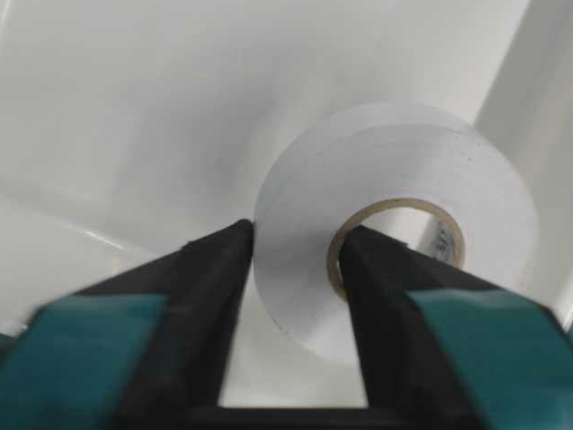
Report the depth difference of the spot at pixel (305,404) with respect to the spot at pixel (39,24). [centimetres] 3.3 centimetres.
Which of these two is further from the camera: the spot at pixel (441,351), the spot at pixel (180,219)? The spot at pixel (180,219).
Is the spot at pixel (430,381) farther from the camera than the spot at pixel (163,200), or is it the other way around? The spot at pixel (163,200).
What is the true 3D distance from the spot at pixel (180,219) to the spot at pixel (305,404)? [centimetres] 8.3 centimetres.
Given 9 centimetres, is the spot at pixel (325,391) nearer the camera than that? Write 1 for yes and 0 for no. 0
